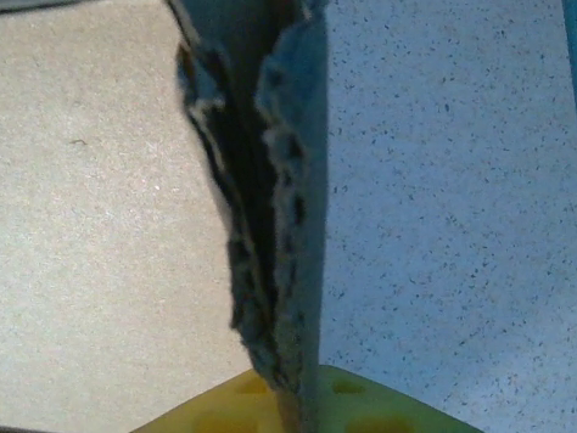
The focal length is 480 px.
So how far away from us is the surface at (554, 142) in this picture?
Approximately 13.6 in.
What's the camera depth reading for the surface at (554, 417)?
Somewhere near 12.6 in.
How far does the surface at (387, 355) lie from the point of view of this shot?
I'd say 11.6 in.
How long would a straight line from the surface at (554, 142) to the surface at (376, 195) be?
Somewhere around 5.9 in.
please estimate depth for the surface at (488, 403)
It's 12.2 in away.
